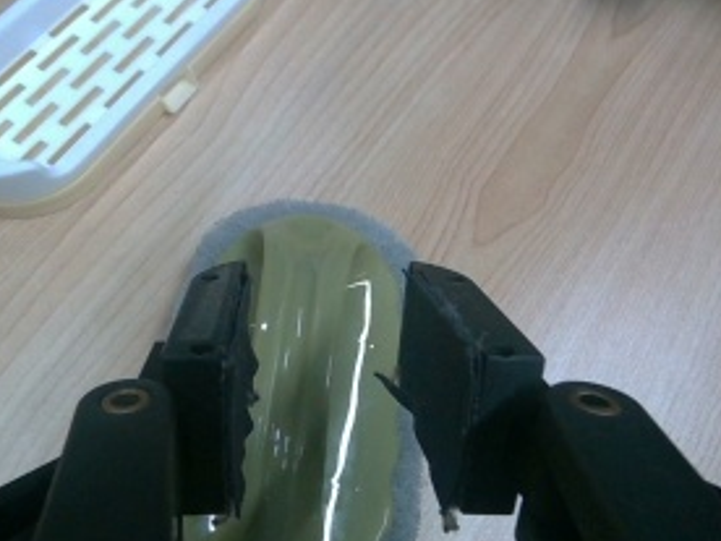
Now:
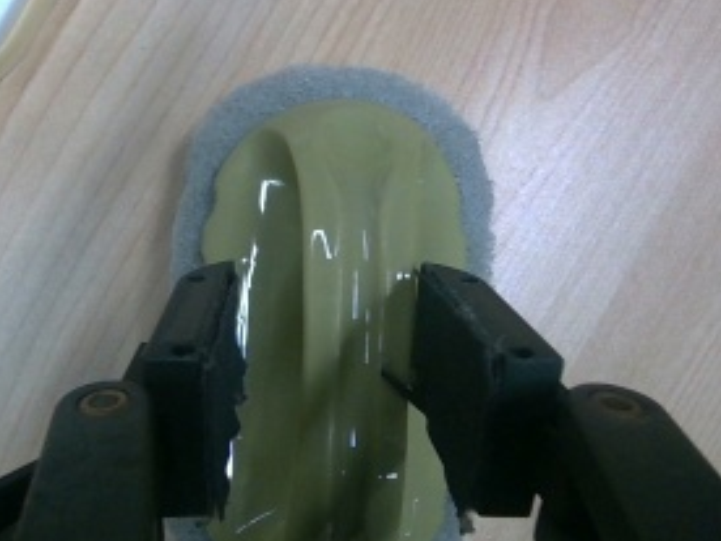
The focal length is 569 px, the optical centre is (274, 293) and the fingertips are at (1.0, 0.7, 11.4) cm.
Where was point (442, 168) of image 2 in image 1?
[386, 273]
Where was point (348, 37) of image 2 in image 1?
[327, 195]
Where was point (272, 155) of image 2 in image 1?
[253, 249]
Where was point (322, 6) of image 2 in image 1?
[310, 174]
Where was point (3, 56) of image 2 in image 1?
[77, 187]
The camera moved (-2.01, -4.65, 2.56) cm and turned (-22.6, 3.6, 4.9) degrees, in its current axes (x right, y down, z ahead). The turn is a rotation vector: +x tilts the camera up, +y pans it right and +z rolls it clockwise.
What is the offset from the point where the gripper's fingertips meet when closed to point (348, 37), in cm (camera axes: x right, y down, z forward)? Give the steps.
Same point in image 1: (327, 195)
Lens distortion: small
Without the rotation = (327, 195) rotated by (22.6, -3.6, -4.9) degrees = (276, -70)
Disparity in y = -70 − 37 = -107 px
Pixels from centre = -70 − 293 = -363 px
Depth = (focal length × move down − pixels from centre × move ahead) / disparity = (569 × (-4.65) − (-363) × 2.56) / (-107) = (-2645.85 − (-929.28)) / (-107) = -1716.57 / (-107) = 16.0 cm
Right of the camera = (x − centre x) × depth / focal length = (348 − 274) × 16.0 / 569 = 2.1 cm
Down from the camera = (y − centre y) × depth / focal length = (37 − 293) × 16.0 / 569 = -7.2 cm
From the fingertips = (right, down, depth) − fingertips = (2.1, -7.2, 16.0) − (1.0, 0.7, 11.4) = (1.1, -7.9, 4.6) cm
Between the fingers? no
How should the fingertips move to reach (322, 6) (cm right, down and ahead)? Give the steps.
Same point in image 1: (310, 174)
Lens distortion: small
Without the rotation = (310, 174) rotated by (22.6, -3.6, -4.9) degrees = (254, -98)
Disparity in y = -98 − 6 = -104 px
Pixels from centre = -98 − 293 = -391 px
Depth = (focal length × move down − pixels from centre × move ahead) / disparity = (569 × (-4.65) − (-391) × 2.56) / (-104) = (-2645.85 − (-1000.96)) / (-104) = -1644.89 / (-104) = 15.8 cm
Right of the camera = (x − centre x) × depth / focal length = (322 − 274) × 15.8 / 569 = 1.3 cm
Down from the camera = (y − centre y) × depth / focal length = (6 − 293) × 15.8 / 569 = -8.0 cm
From the fingertips = (right, down, depth) − fingertips = (1.3, -8.0, 15.8) − (1.0, 0.7, 11.4) = (0.3, -8.7, 4.4) cm
Between the fingers? no
